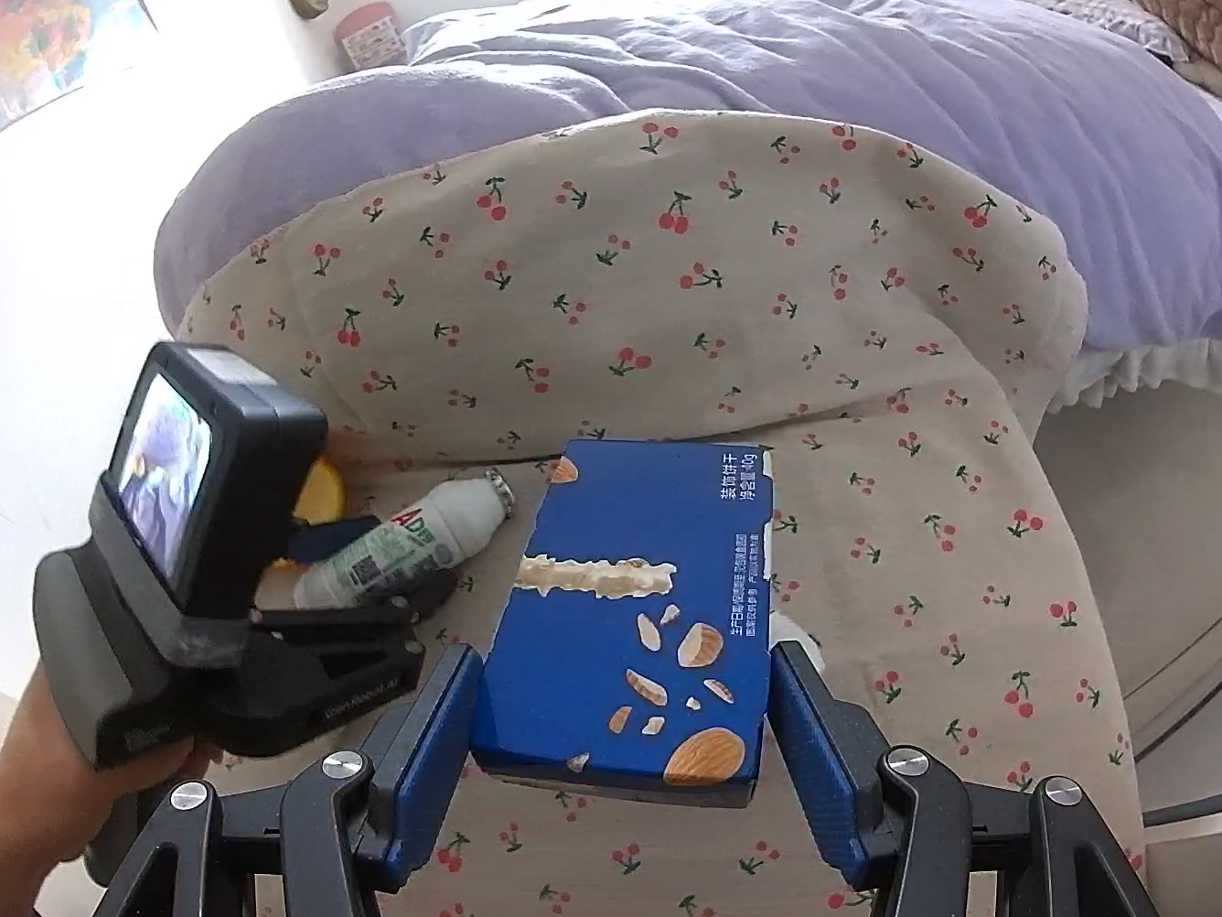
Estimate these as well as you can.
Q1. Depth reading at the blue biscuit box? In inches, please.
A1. 4.6 inches

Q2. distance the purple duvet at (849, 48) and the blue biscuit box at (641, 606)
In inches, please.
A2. 13.4 inches

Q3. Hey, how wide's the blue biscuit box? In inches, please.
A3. 2.2 inches

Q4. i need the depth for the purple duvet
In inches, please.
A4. 9.1 inches

